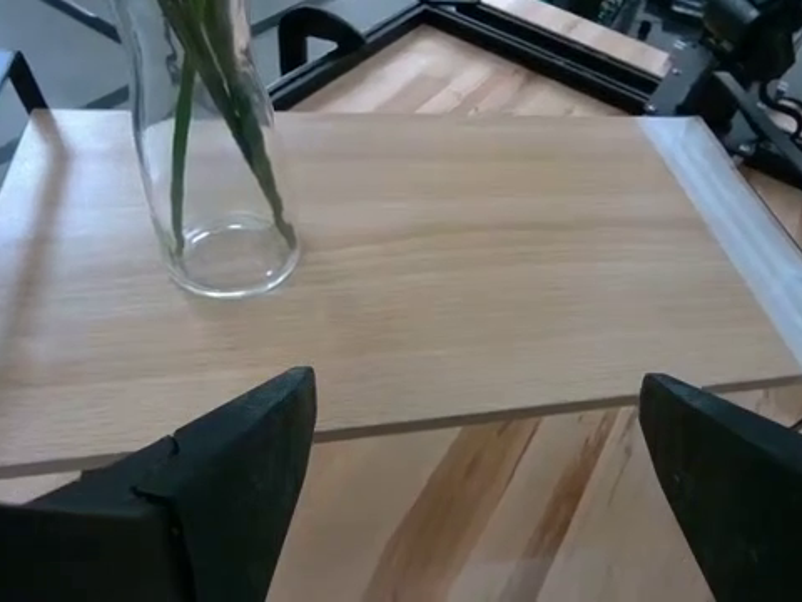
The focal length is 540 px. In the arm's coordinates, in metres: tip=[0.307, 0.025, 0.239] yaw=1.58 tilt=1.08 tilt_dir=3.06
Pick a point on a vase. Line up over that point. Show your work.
Vase: pixel (213, 173)
Where the gripper would land: (424, 548)
Offset right in the image ≈ -0.088 m
Offset up in the image ≈ 0.111 m
Image right, in the arm's axes = (cos(yaw), sin(yaw)) = (cos(1.58), sin(1.58)) = (-0.009, 1.000)
Image up, in the arm's axes = (-sin(yaw), cos(yaw)) = (-1.000, -0.009)
Move = offset right × image right + offset up × image up = -0.088 × (-0.009, 1.000) + 0.111 × (-1.000, -0.009) = (-0.110, -0.089) m
Target = tip + move = (0.307, 0.025) + (-0.110, -0.089) = (0.197, -0.064) m
Length of the move = √((-0.110)² + (-0.089)²) = 0.141 m
Lined up already (within 0.02 m)? 0.141 ≥ 0.02, so no
